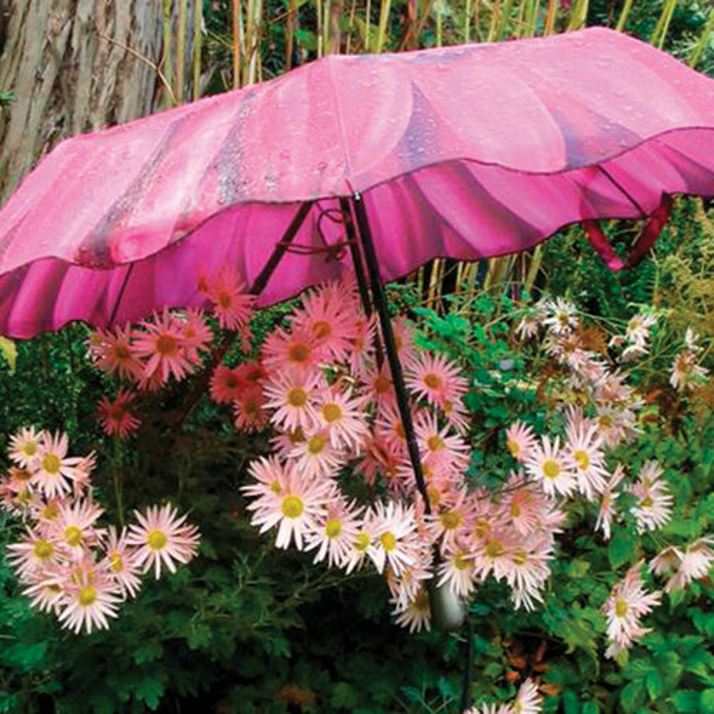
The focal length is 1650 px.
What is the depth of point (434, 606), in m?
1.388
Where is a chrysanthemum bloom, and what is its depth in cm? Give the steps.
Position in the image: (627, 610)
Edge pixels: (614, 656), (641, 563)
Apparent size = √((641 − 614)² + (656 − 563)²) = 97 px
True size ≈ 8.7 cm
Depth = focal length × true size / apparent size = 1650 × 8.7 / 97 = 148.0 cm
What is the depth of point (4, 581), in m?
1.573
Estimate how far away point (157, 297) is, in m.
1.565
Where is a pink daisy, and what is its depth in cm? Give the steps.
Position in the image: (292, 507)
Edge pixels: (260, 531), (329, 481)
Apparent size = √((329 − 260)² + (531 − 481)²) = 85 px
True size ≈ 6.6 cm
Depth = focal length × true size / apparent size = 1650 × 6.6 / 85 = 128.1 cm
